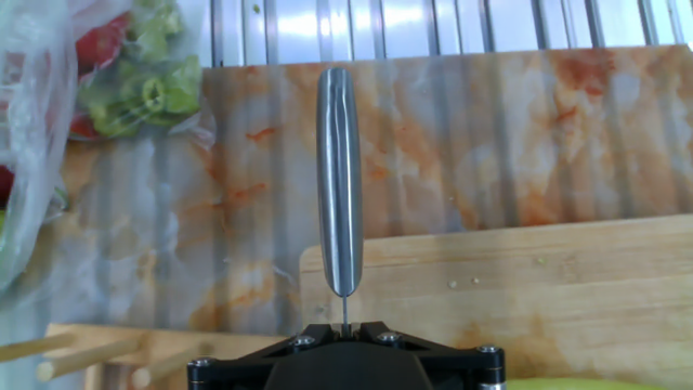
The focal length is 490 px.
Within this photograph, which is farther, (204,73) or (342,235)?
(204,73)

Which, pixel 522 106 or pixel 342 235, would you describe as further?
pixel 522 106

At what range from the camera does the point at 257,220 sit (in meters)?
0.341

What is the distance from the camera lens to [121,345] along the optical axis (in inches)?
11.61

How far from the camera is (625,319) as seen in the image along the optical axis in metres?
0.310

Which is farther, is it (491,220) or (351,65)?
(351,65)

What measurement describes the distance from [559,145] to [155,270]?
0.968 ft

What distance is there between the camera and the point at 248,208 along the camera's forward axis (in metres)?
0.342

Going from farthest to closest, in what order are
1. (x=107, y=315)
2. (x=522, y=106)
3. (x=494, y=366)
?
(x=522, y=106)
(x=107, y=315)
(x=494, y=366)

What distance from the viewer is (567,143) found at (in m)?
0.349

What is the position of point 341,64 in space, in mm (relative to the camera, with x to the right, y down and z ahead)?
(-7, -102, 362)

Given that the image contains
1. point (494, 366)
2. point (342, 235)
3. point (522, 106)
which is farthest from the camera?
point (522, 106)

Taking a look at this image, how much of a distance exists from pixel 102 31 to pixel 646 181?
38.3 centimetres

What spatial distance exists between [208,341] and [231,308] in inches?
1.03

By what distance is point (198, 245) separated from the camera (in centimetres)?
33.8

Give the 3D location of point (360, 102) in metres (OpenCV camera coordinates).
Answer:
(0.007, -0.072, 0.356)

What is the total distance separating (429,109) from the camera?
35.5cm

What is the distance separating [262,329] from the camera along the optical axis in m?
0.327

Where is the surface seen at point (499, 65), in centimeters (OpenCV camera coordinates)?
(10.9, -10.0, 36.0)

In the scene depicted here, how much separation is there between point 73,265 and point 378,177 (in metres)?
0.219

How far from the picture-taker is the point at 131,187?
1.134ft

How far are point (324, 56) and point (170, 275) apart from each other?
0.627 feet

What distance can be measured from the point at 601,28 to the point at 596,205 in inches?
5.32
